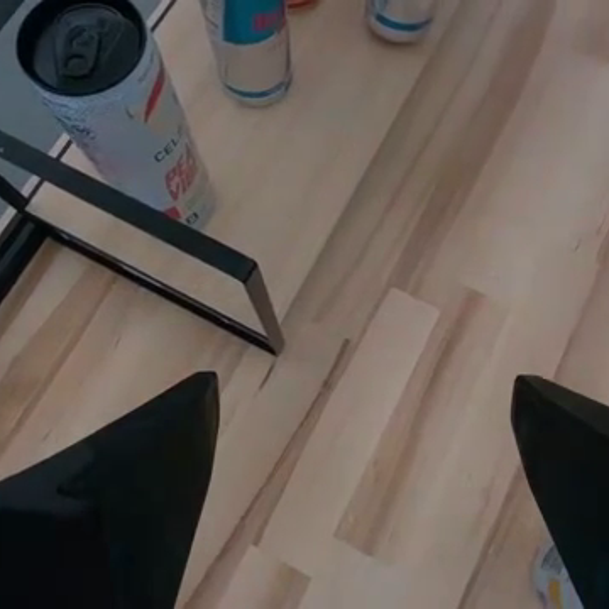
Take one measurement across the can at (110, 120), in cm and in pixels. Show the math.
Real size ≈ 5.2 cm
Edge pixels: (75, 142), (170, 85)
Size in pixels = √((170 − 75)² + (142 − 85)²) = 111 px
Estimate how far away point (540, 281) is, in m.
0.415
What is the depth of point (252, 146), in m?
0.392
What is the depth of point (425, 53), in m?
0.416
